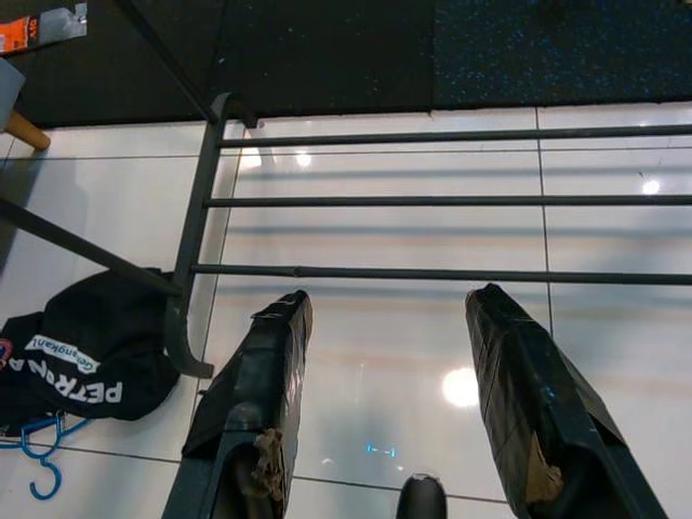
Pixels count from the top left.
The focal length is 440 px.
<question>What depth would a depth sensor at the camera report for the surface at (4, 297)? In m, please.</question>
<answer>Its depth is about 0.828 m.</answer>
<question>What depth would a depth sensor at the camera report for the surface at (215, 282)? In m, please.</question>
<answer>Its depth is about 0.767 m.</answer>
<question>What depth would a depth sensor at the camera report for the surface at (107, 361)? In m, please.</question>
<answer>Its depth is about 0.704 m.</answer>
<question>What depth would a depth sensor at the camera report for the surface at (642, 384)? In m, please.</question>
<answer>Its depth is about 0.600 m.</answer>
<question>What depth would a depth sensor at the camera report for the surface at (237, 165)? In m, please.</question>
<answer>Its depth is about 0.834 m.</answer>
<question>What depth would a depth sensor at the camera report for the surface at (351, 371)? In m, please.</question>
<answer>Its depth is about 0.679 m.</answer>
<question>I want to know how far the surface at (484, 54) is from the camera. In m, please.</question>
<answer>About 0.790 m.</answer>
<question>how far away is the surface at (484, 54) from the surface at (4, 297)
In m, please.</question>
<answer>roughly 1.016 m</answer>
